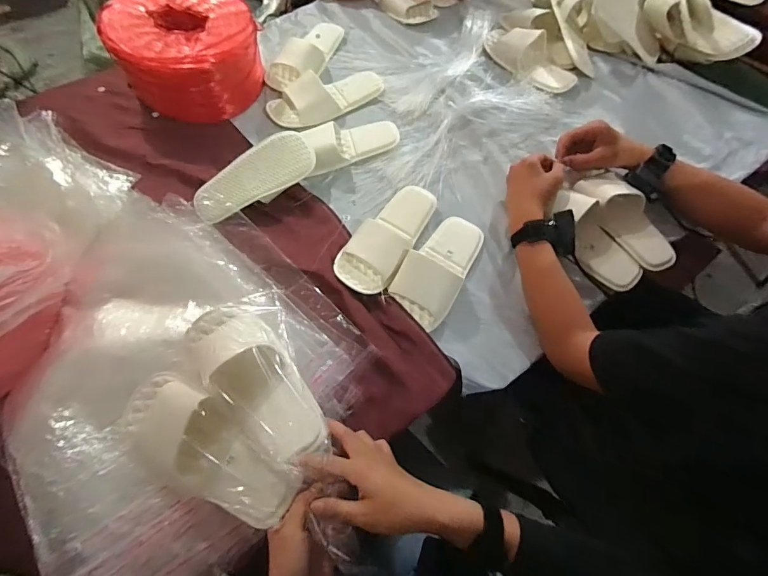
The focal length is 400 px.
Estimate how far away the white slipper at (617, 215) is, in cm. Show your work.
Opposite edges: (592, 171), (666, 268)
Real span parallel to the image plane ~ 20.5 cm
Apparent span = sqrt((666 - 592)**2 + (268 - 171)**2) = 122 px
Depth = focal length * real span / apparent span = 400 * 20.5 / 122 = 67.2 cm
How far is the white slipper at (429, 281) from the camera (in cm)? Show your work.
Opposite edges: (468, 221), (414, 318)
Real span parallel to the image plane ~ 17.8 cm
Apparent span = sqrt((468 - 414)**2 + (318 - 221)**2) = 111 px
Depth = focal length * real span / apparent span = 400 * 17.8 / 111 = 64.1 cm
